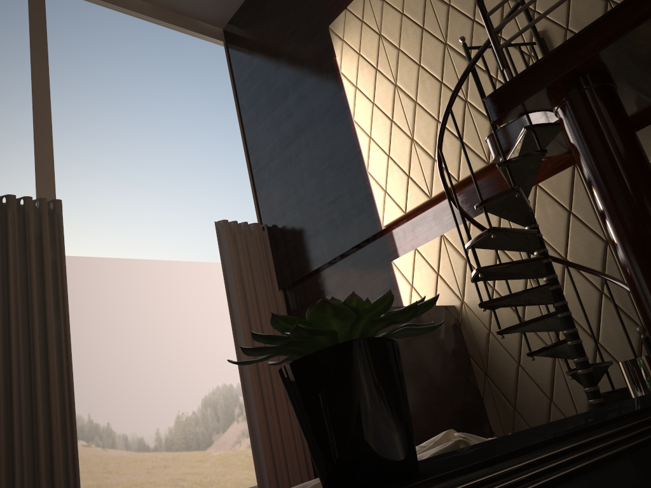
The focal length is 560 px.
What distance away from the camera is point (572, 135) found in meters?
2.97

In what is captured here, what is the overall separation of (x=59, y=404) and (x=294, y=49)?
4.42m

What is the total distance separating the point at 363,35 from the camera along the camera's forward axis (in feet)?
18.3

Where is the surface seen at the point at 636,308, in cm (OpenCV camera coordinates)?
(195, 41, 355)

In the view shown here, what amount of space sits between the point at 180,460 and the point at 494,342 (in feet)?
11.2

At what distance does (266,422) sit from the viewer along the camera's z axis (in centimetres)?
571

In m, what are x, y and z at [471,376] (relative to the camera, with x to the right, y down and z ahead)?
(1.12, 1.02, 4.35)

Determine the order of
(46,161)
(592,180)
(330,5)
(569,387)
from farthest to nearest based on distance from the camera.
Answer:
1. (330,5)
2. (46,161)
3. (569,387)
4. (592,180)

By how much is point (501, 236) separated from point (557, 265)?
2.98ft

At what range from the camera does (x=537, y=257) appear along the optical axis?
3.40 metres

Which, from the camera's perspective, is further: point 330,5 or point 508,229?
point 330,5

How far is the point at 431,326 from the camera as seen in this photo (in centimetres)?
66

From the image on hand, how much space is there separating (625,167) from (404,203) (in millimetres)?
2413

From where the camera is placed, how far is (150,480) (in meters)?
5.46

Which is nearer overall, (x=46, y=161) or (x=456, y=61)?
(x=456, y=61)

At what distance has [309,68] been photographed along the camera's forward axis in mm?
6268

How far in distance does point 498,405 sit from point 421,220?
5.53ft

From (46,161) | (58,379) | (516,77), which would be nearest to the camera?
(516,77)

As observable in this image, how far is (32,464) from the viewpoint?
4302mm

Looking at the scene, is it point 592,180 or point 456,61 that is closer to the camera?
point 592,180

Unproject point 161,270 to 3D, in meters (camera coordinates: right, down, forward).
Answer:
(-1.87, 0.30, 6.43)

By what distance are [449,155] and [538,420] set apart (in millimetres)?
2162

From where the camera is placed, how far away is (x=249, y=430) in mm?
5628
